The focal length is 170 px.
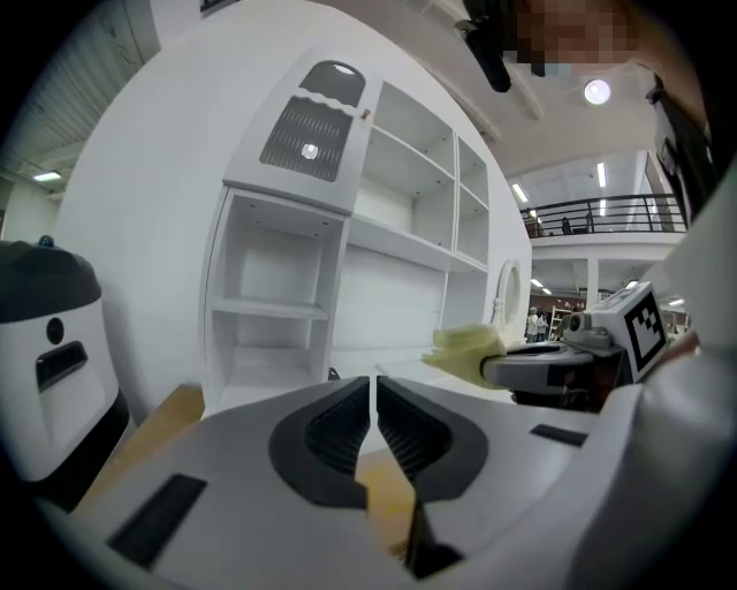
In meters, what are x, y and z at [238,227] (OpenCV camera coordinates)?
(-0.333, -0.170, 0.360)

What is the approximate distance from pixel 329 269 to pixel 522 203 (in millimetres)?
5976

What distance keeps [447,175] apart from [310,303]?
0.702 metres

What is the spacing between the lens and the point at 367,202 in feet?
2.210

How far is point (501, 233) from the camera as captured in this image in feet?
4.213

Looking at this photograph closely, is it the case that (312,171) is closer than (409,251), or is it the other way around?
(312,171)

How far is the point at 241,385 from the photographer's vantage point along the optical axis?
383mm

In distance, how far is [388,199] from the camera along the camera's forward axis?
0.718m

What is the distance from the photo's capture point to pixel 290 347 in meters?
0.577

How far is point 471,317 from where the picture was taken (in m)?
0.793

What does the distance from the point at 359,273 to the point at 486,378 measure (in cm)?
60.9

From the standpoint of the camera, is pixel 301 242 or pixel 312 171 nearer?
pixel 312 171

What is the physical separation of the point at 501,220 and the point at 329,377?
179.1 centimetres

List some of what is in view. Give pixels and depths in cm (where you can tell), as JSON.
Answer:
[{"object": "book", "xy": [386, 494]}, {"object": "cloth", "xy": [466, 350], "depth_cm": 15.1}]

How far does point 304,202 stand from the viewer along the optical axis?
343 mm

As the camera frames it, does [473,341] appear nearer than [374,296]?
Yes

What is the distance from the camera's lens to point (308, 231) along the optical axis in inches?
20.00

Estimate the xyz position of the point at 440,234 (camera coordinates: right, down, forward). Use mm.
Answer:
(273, -239, 637)
